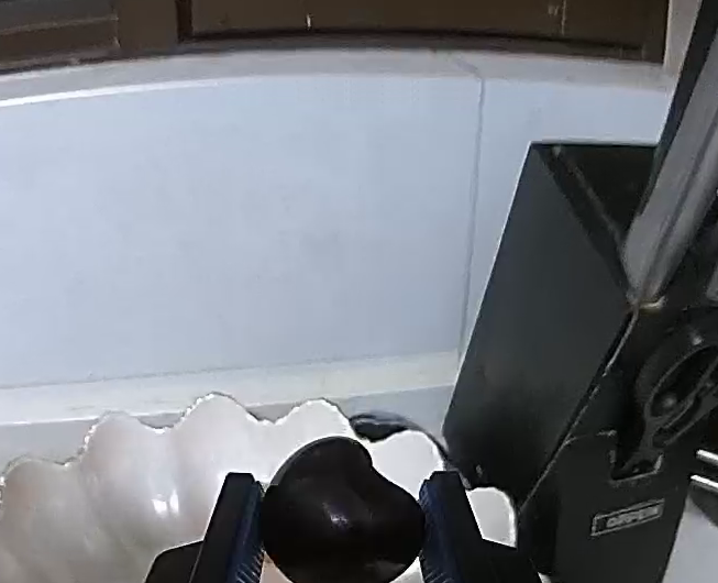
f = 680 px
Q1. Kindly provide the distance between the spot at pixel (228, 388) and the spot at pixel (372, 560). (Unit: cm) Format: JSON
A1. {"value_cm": 33.7}

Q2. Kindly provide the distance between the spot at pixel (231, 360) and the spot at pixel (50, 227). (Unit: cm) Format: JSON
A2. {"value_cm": 14.5}

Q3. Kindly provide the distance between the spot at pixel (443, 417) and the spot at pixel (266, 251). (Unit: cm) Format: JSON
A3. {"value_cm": 16.9}

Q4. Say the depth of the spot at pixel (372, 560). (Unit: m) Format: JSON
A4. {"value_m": 0.111}

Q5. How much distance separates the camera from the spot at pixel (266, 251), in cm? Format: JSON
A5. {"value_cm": 40.8}

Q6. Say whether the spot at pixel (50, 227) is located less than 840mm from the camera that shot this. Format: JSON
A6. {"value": true}

